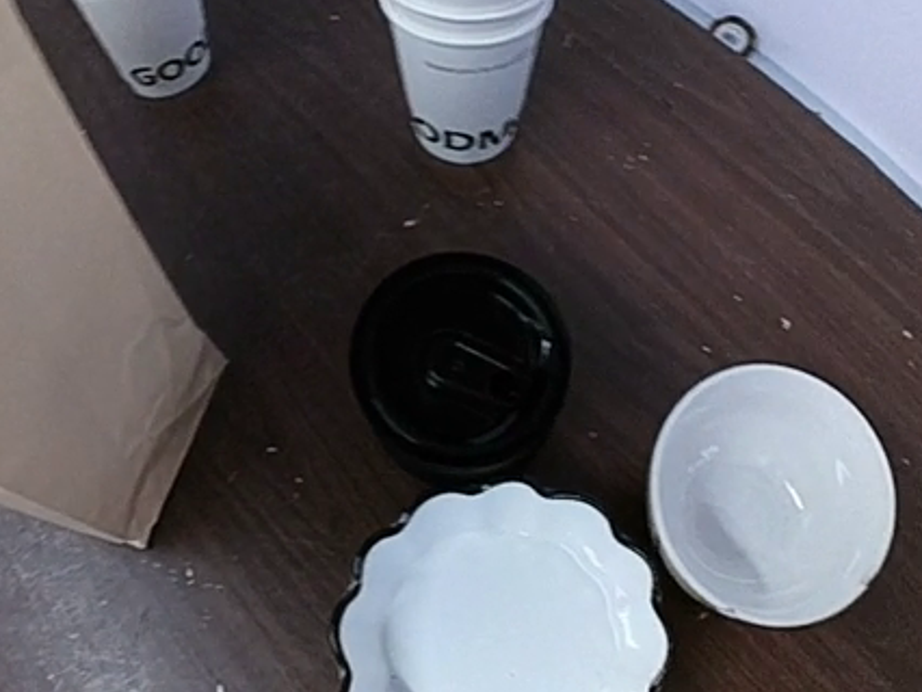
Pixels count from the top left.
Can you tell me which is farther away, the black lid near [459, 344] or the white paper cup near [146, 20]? white paper cup
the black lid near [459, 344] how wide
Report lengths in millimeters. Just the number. 87
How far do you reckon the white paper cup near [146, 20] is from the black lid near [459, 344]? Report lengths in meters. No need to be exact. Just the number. 0.30
